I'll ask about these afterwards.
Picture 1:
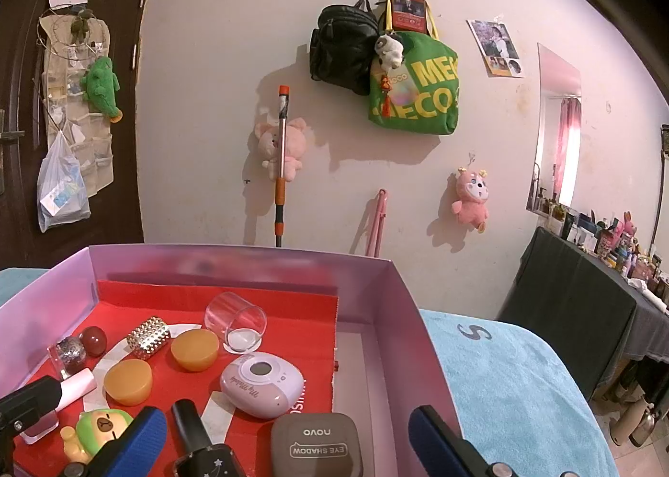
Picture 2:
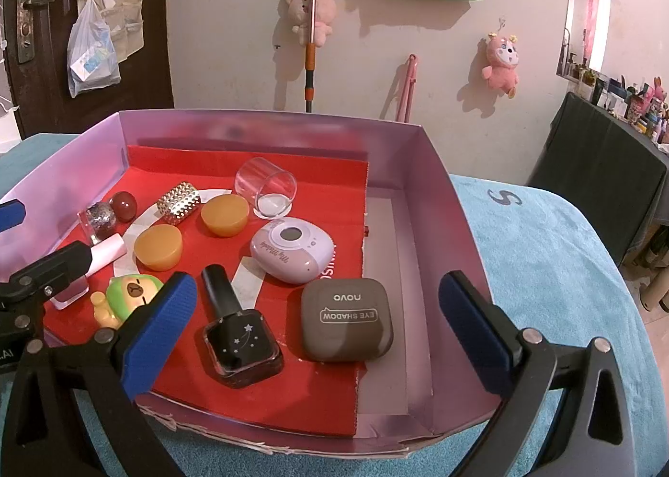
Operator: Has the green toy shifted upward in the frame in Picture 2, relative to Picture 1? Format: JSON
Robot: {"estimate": "yes"}
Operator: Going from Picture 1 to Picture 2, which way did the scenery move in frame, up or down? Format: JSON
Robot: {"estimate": "up"}
